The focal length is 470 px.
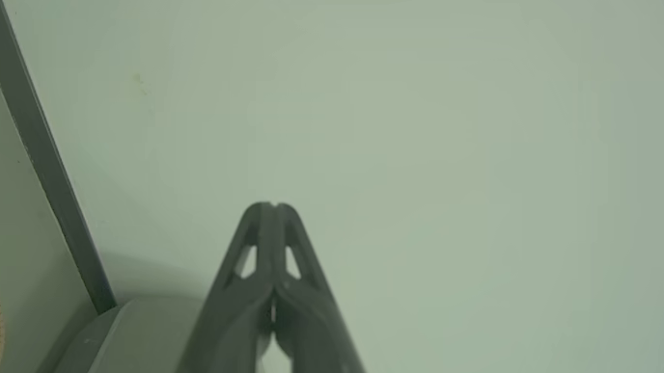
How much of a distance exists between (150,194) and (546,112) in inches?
22.22

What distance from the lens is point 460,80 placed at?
623mm

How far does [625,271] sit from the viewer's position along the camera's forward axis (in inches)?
30.13

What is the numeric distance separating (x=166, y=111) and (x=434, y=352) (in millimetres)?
617

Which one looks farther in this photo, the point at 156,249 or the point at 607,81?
the point at 156,249

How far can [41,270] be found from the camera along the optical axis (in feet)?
2.345

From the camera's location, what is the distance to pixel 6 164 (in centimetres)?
64.5

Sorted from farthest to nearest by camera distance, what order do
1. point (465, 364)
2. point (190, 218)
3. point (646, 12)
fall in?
point (465, 364) → point (190, 218) → point (646, 12)

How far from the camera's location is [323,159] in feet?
2.214

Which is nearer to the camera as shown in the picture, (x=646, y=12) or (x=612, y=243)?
(x=646, y=12)

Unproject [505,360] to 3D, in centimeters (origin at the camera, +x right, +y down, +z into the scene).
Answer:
(30.5, 31.0, 86.3)

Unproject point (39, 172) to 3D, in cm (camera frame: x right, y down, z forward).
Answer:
(-45.0, -2.4, 67.0)

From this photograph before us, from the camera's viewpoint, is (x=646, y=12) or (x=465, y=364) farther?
(x=465, y=364)

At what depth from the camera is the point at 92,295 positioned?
0.796m

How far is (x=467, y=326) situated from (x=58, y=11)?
0.787 meters

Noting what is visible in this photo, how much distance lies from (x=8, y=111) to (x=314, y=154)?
468mm

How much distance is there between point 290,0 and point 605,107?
1.374 ft

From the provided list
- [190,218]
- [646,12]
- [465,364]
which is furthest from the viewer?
[465,364]

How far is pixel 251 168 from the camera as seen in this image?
0.679m

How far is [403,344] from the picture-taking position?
0.849 m

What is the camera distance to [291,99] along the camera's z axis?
63.2 cm

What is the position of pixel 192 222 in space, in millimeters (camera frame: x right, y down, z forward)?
(-219, 56, 721)

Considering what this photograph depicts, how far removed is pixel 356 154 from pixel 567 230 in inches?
13.06
